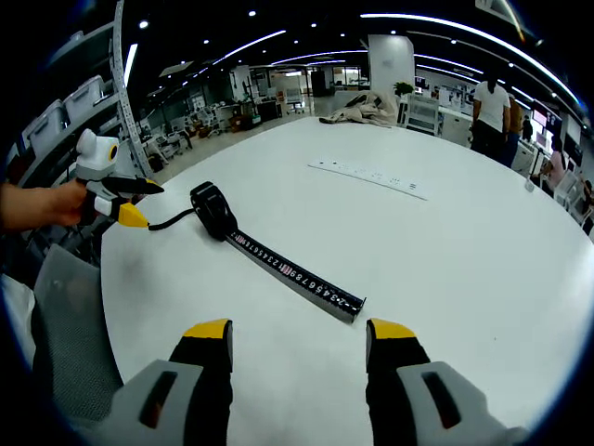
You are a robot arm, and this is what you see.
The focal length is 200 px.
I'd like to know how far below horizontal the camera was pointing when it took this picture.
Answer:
40 degrees
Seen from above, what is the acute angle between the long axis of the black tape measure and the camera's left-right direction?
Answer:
37 degrees
